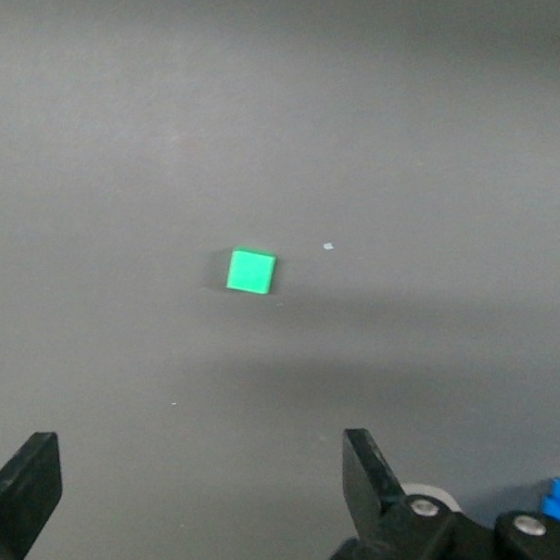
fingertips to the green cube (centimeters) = 30.1
